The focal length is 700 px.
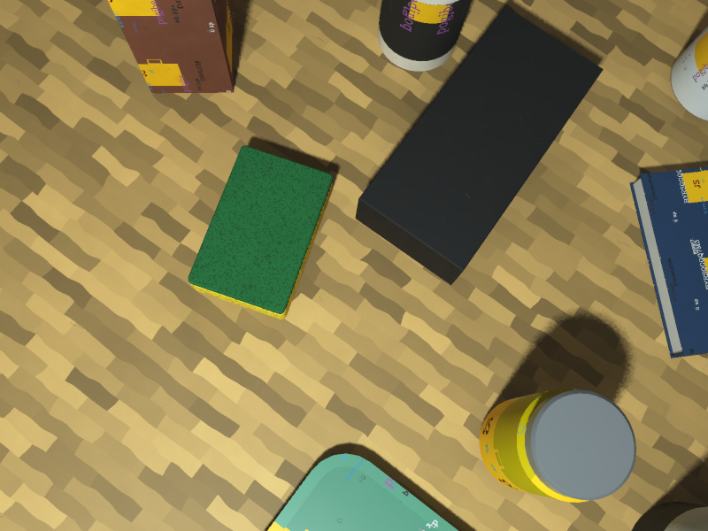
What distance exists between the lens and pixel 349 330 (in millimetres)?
489

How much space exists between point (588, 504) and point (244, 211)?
0.997ft

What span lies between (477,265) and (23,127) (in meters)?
0.346

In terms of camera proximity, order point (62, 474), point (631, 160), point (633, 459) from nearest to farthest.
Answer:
point (633, 459) → point (62, 474) → point (631, 160)

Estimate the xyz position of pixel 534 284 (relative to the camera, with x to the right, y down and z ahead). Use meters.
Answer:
(0.130, 0.014, 0.504)

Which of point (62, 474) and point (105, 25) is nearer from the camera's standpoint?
point (62, 474)

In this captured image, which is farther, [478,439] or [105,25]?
[105,25]

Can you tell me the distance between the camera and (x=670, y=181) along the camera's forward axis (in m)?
0.509

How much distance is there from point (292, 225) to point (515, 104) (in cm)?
17.7

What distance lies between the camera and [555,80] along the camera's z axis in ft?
1.626

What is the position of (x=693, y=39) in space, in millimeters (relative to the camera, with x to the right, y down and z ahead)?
(272, -181, 561)

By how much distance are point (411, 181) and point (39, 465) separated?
0.308 meters

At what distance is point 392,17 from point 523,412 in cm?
28.5

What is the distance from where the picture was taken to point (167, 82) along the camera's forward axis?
510 mm

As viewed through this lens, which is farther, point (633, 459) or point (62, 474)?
point (62, 474)

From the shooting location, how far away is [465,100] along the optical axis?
1.602 feet

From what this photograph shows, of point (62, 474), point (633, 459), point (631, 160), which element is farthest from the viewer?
point (631, 160)

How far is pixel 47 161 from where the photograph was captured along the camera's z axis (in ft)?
1.667

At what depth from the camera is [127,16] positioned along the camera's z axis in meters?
0.431

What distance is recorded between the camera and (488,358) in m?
0.489

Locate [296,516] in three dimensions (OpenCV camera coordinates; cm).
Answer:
(-3.8, 16.3, 45.5)

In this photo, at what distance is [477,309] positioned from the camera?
1.633ft

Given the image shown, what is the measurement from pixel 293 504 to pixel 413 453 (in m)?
0.087
